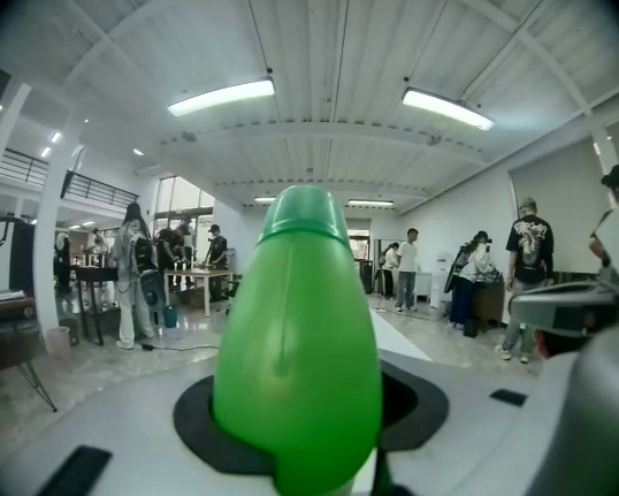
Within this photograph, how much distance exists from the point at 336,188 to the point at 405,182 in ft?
5.58

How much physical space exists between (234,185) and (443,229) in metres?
5.43

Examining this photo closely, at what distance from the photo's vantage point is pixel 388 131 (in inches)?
83.70

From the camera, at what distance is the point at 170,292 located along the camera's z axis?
285.2 centimetres

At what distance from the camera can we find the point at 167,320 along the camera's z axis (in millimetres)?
1928

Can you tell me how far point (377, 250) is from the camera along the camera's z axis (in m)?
5.53

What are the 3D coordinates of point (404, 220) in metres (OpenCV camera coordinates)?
(3.257, -0.984, 5.538)

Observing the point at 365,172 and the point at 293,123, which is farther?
the point at 365,172

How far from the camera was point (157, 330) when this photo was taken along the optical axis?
1771 millimetres

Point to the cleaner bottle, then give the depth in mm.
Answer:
[298,357], 55 mm

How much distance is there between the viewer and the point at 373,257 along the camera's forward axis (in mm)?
5591

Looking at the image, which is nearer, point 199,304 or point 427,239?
point 199,304

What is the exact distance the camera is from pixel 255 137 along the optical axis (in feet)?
7.39

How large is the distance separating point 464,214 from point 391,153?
209.3 cm

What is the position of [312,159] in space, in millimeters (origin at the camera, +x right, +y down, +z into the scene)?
(55, -1717, 3183)

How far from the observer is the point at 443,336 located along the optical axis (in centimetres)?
208.0

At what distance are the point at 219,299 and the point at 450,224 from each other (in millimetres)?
5776

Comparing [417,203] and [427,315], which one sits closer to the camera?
[427,315]
